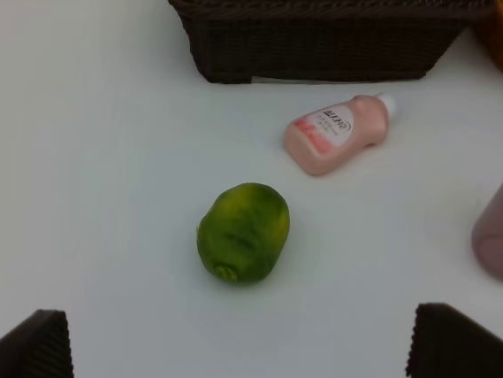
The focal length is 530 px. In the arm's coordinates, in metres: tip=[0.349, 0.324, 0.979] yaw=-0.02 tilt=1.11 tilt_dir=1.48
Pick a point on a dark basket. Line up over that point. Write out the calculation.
Dark basket: at (327, 27)
Going straight down, the gripper lands: below the image
Offset right in the image ≈ 0.100 m
Offset up in the image ≈ 0.335 m
Image right, in the arm's axes = (cos(yaw), sin(yaw)) = (cos(-0.02), sin(-0.02)) = (1.000, -0.020)
Image up, in the arm's axes = (-sin(yaw), cos(yaw)) = (0.020, 1.000)
Move = offset right × image right + offset up × image up = 0.100 × (1.000, -0.020) + 0.335 × (0.020, 1.000) = (0.107, 0.333) m
Target = tip + move = (0.349, 0.324) + (0.107, 0.333) = (0.456, 0.657) m
Length of the move = √(0.107² + 0.333²) = 0.350 m
Lined up already (within 0.02 m)? 0.350 ≥ 0.02, so no
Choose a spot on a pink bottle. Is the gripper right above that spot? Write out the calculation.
Pink bottle: at (338, 135)
Going straight down, the gripper lands: below the image
Offset right in the image ≈ 0.114 m
Offset up in the image ≈ 0.260 m
Image right, in the arm's axes = (cos(yaw), sin(yaw)) = (cos(-0.02), sin(-0.02)) = (1.000, -0.020)
Image up, in the arm's axes = (-sin(yaw), cos(yaw)) = (0.020, 1.000)
Move = offset right × image right + offset up × image up = 0.114 × (1.000, -0.020) + 0.260 × (0.020, 1.000) = (0.119, 0.258) m
Target = tip + move = (0.349, 0.324) + (0.119, 0.258) = (0.468, 0.582) m
Length of the move = √(0.119² + 0.258²) = 0.284 m
Lined up (within 0.02 m)? 0.284 ≥ 0.02, so no
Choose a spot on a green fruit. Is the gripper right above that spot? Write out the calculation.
Green fruit: at (243, 233)
Going straight down, the gripper lands: below the image
Offset right in the image ≈ 0.033 m
Offset up in the image ≈ 0.154 m
Image right, in the arm's axes = (cos(yaw), sin(yaw)) = (cos(-0.02), sin(-0.02)) = (1.000, -0.020)
Image up, in the arm's axes = (-sin(yaw), cos(yaw)) = (0.020, 1.000)
Move = offset right × image right + offset up × image up = 0.033 × (1.000, -0.020) + 0.154 × (0.020, 1.000) = (0.036, 0.153) m
Target = tip + move = (0.349, 0.324) + (0.036, 0.153) = (0.385, 0.477) m
Length of the move = √(0.036² + 0.153²) = 0.157 m
Lined up (within 0.02 m)? 0.157 ≥ 0.02, so no
